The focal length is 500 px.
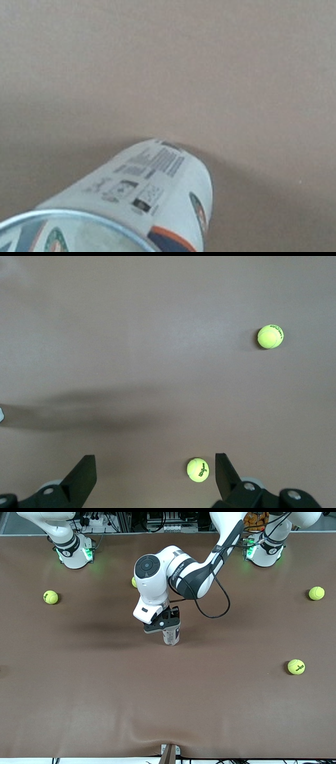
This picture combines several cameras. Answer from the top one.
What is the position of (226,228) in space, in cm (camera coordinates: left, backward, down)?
(-4.2, -35.0, 7.2)

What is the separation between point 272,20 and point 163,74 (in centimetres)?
8.2

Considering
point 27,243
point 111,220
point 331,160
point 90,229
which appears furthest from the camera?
point 331,160

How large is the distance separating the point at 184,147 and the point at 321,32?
12.1 centimetres

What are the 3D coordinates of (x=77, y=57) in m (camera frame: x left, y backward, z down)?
(0.062, -0.353, -0.048)

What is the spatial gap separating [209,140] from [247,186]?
4.1cm

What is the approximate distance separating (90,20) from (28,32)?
0.045m

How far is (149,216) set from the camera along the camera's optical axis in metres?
0.184

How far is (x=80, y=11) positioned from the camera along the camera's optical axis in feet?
1.147

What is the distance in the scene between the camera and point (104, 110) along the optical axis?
354 mm

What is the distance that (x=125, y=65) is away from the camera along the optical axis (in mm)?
349

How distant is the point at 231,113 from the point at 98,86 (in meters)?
0.094

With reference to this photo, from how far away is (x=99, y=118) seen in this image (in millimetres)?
355

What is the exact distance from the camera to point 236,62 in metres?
0.340

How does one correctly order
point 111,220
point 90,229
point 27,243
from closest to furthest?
1. point 111,220
2. point 27,243
3. point 90,229

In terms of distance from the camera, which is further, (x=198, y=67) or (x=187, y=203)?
(x=198, y=67)

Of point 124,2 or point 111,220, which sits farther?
point 124,2

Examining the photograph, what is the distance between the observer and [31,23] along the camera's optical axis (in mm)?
355

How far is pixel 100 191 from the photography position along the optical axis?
7.56 inches

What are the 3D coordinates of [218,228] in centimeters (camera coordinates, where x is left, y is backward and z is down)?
(-3.6, -35.1, 7.2)

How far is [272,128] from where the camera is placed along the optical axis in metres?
0.340

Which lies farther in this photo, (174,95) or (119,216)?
(174,95)

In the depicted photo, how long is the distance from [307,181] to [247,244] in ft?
0.200
